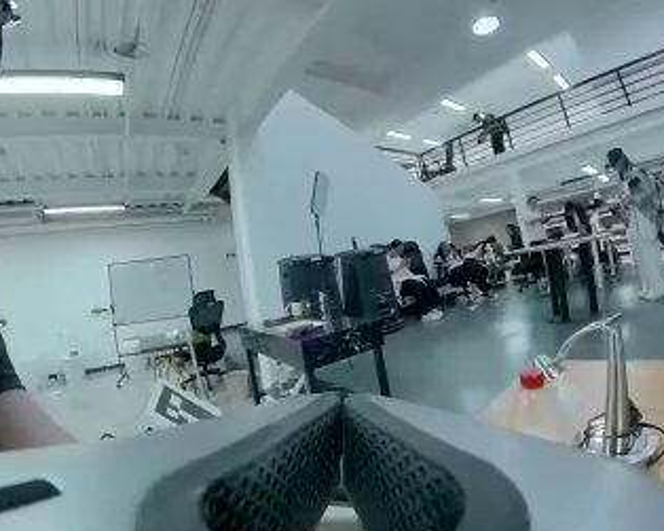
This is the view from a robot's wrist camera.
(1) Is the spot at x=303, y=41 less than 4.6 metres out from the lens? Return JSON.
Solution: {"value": true}
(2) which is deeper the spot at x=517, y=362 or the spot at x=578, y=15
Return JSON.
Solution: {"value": "spot at x=578, y=15"}
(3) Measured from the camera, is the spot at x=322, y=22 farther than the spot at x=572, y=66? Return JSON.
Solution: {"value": false}
